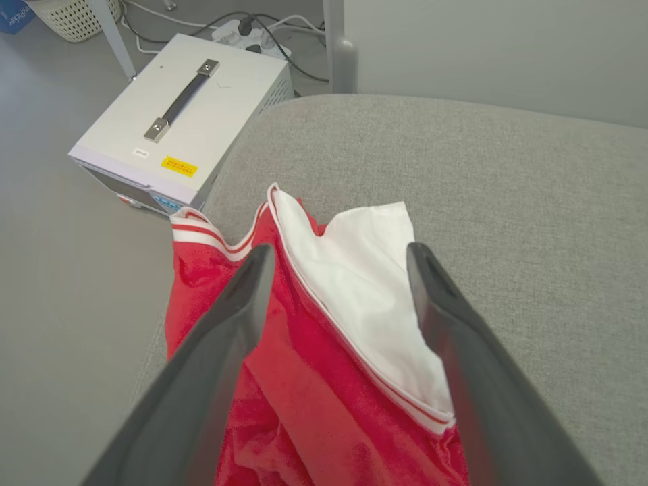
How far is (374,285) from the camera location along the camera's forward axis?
0.18 meters

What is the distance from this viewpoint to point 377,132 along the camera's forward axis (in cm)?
28.8

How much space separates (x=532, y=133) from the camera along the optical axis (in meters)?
0.27

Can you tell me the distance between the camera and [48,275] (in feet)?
2.14

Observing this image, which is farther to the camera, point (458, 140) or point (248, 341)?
point (458, 140)

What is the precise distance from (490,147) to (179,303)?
10.26 inches

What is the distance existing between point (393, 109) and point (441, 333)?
27.4 centimetres

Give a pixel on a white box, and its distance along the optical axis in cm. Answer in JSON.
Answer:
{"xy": [187, 127], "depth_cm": 55.1}

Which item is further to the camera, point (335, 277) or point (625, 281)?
point (625, 281)

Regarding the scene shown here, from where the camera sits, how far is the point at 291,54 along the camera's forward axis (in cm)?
81.9

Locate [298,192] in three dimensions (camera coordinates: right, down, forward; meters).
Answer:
(-0.021, -0.042, 0.269)

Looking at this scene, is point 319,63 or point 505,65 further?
point 319,63

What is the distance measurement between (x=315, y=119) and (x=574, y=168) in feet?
0.73

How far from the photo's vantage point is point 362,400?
0.16m

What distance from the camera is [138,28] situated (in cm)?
93.4

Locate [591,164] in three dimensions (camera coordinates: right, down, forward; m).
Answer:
(0.214, -0.063, 0.253)

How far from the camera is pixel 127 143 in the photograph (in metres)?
0.54

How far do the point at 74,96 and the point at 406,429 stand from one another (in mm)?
1095
